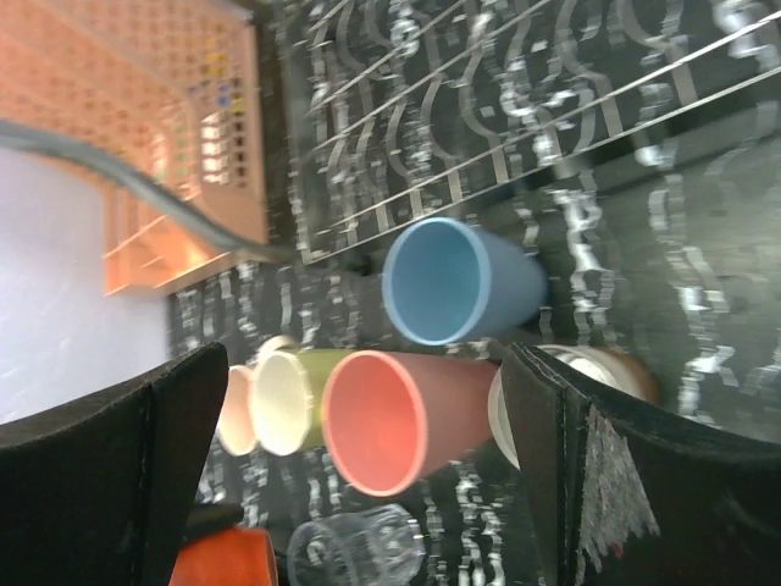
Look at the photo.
Relative to the fingertips, is the blue tumbler or the small orange mug nearer?
[1] the small orange mug [2] the blue tumbler

1

